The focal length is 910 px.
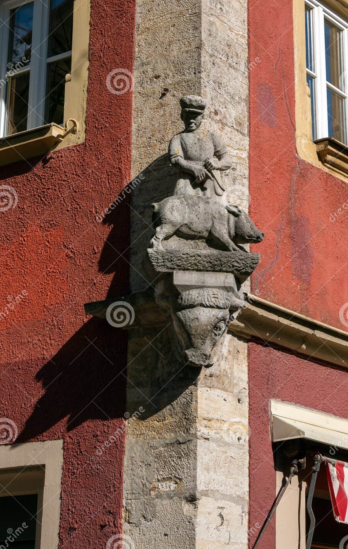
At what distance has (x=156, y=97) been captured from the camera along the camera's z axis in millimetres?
5557

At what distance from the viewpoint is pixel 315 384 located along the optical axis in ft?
18.8

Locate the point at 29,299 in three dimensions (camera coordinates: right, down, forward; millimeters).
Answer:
(-911, 159, 5745)

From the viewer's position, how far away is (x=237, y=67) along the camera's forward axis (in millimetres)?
5724

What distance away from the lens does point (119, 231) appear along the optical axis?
545 cm

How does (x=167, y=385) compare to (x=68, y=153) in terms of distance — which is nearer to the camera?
(x=167, y=385)

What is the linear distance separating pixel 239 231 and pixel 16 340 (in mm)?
1662

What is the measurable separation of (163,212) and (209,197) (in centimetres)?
31

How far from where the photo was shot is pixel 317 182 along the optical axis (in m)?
6.20

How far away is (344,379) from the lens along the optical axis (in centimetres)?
600

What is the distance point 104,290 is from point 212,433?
3.66ft

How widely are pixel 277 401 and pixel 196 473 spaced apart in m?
0.90

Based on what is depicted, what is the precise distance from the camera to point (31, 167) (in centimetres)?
607

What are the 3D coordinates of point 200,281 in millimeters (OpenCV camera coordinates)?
(141, 39, 4762)

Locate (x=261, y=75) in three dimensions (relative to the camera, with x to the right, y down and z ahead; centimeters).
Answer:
(58, -131, 594)

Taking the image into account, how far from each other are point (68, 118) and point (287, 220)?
159 cm

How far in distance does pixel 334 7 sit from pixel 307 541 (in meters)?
4.34

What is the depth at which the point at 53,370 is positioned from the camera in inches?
214

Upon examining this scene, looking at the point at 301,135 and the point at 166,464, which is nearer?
the point at 166,464

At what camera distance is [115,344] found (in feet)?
17.2
